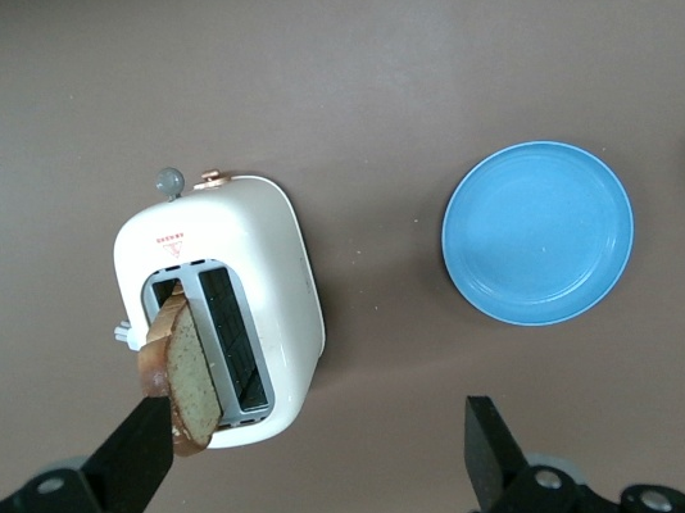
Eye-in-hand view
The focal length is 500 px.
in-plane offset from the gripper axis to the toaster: 9.1 centimetres to the left, then 2.3 centimetres up
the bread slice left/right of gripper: Left
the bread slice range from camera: 36.1 centimetres
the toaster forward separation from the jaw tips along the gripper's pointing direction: 23.9 centimetres
